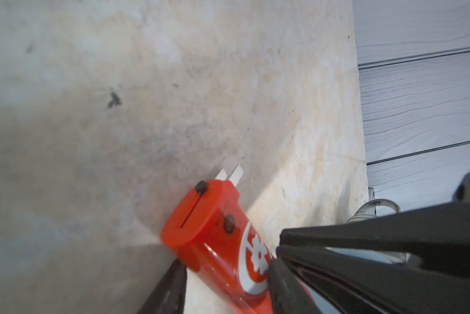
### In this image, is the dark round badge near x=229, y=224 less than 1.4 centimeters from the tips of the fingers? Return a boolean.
false

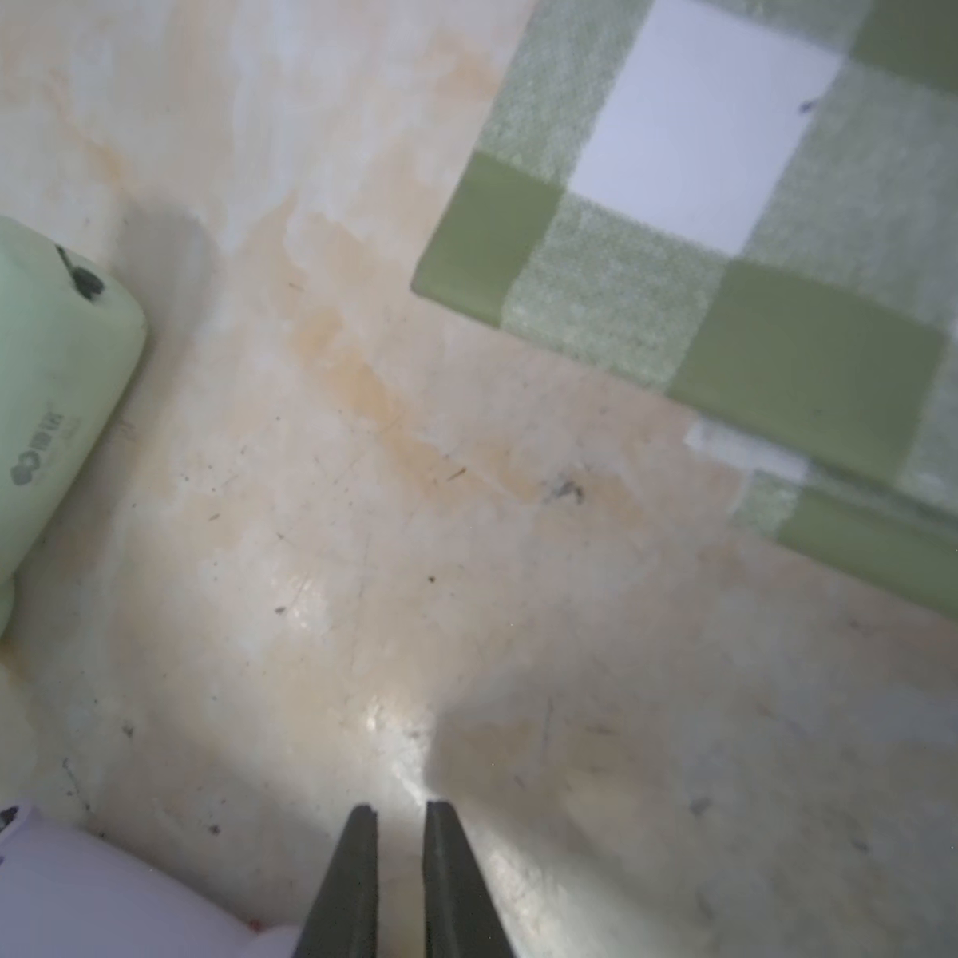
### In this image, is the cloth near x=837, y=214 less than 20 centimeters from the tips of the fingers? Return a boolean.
true

